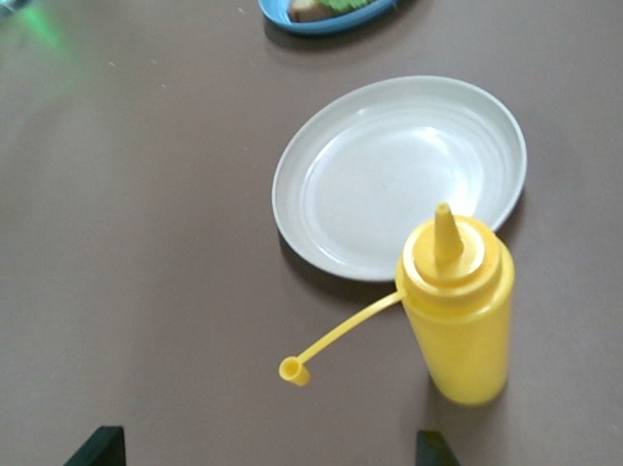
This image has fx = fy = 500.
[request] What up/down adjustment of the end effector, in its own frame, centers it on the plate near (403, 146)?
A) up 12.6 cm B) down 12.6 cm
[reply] A
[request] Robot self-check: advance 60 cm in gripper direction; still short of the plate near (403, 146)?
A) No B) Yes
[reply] A
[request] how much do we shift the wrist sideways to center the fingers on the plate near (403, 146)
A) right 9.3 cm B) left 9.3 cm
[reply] A
